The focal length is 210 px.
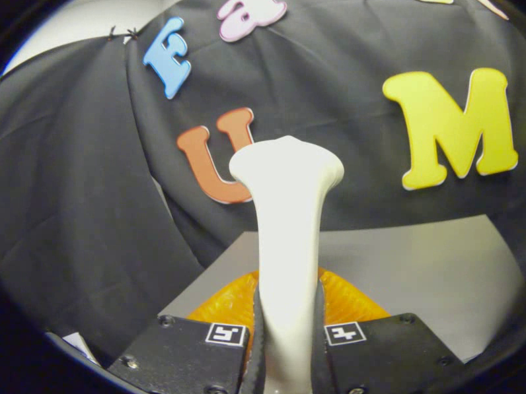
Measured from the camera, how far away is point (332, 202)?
1.741 ft

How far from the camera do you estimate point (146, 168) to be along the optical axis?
698 mm

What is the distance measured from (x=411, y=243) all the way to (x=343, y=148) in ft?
0.985

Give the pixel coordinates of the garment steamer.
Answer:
(287, 234)

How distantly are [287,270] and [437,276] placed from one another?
0.767ft

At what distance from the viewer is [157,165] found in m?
0.692

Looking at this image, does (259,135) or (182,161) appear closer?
(259,135)

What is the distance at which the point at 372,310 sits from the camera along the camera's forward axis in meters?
0.078

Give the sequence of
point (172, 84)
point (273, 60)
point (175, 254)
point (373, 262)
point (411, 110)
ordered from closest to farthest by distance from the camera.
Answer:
point (373, 262)
point (411, 110)
point (273, 60)
point (172, 84)
point (175, 254)

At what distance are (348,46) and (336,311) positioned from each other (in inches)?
21.98

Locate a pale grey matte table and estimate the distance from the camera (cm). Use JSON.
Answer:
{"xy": [431, 273], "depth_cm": 19.5}

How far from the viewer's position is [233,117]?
0.555 metres

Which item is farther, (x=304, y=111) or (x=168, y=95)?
(x=168, y=95)

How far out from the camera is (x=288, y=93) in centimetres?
46.9

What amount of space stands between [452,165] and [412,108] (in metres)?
0.180

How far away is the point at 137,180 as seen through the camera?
2.185 feet

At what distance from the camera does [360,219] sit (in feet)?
1.673

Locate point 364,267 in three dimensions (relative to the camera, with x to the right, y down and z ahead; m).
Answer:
(0.143, 0.120, 0.269)

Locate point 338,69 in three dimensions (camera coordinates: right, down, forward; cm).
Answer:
(16.7, -34.0, 38.6)
